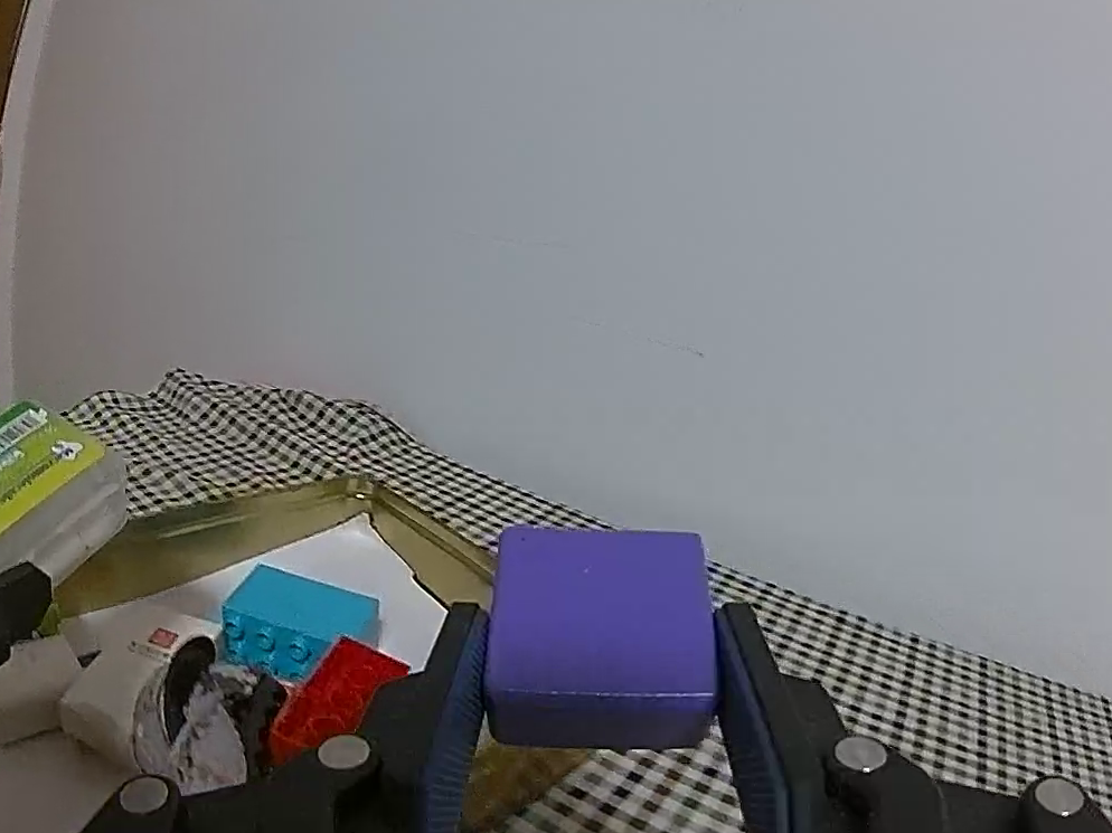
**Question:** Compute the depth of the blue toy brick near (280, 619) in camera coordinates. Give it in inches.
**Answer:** 10.2

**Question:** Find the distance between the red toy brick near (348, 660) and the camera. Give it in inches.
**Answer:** 9.3

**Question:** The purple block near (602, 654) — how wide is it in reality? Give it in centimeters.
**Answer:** 3.8

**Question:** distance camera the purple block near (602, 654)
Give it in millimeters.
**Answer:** 111

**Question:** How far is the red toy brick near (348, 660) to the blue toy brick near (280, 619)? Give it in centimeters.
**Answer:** 4.7

